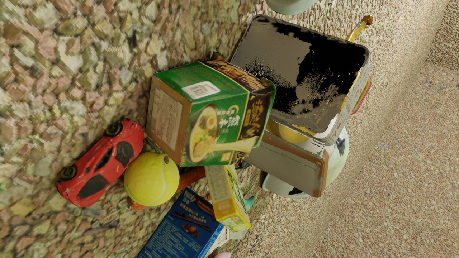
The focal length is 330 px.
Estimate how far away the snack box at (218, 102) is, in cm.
38.9
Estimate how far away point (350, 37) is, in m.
0.623
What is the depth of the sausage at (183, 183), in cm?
48.3
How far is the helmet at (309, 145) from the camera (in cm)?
81.6
